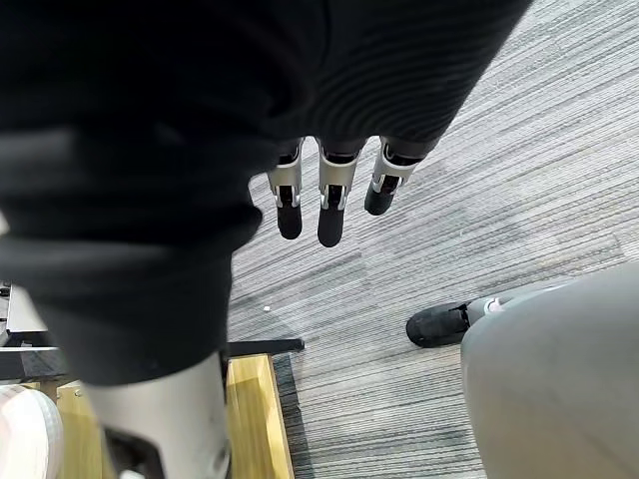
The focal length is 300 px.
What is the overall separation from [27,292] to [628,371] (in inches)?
6.04

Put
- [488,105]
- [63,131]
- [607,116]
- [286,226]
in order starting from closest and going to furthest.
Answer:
[63,131] < [286,226] < [607,116] < [488,105]

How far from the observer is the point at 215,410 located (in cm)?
6.4

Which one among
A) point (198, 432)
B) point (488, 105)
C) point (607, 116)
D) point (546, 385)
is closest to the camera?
point (198, 432)

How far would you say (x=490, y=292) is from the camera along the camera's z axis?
1.660 ft

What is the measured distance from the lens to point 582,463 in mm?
102

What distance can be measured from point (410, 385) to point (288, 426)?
0.902 ft

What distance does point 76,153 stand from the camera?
0.119 ft

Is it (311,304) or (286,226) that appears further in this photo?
(311,304)

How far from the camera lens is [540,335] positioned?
0.122 m

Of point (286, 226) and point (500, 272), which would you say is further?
point (500, 272)

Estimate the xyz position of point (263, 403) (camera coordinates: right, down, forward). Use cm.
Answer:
(-8.9, 28.0, 55.2)

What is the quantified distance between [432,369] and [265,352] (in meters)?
0.296

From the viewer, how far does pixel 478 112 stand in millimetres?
574

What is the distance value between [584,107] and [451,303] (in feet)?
1.303

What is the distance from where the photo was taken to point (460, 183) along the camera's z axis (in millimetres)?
563

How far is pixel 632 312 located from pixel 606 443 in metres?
0.044

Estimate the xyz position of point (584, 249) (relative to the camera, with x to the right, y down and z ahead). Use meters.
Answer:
(0.419, -0.002, 0.460)

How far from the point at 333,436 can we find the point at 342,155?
23.98 inches

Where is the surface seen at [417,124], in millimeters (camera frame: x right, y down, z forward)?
(26, -31, 75)

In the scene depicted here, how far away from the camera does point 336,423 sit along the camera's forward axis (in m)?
0.581

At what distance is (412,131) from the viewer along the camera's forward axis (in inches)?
3.09

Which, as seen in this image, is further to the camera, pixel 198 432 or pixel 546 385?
pixel 546 385
